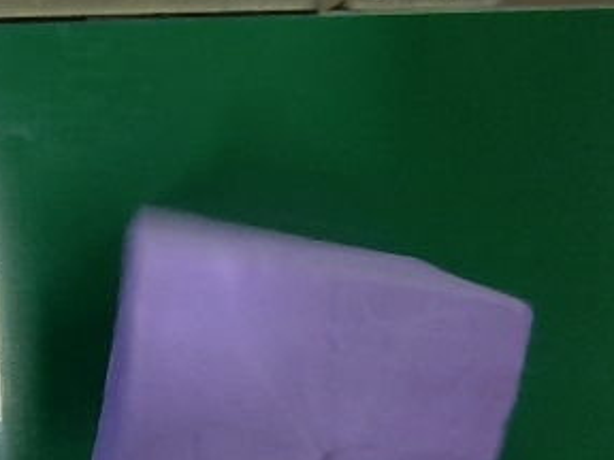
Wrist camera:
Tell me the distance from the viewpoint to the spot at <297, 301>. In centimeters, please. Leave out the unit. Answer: 15.7
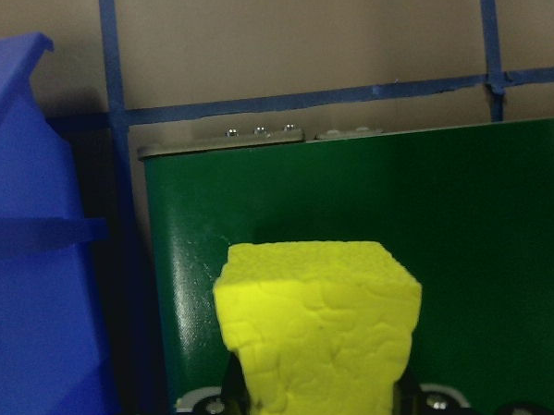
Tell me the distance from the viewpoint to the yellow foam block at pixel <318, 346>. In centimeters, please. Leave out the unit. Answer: 13.0
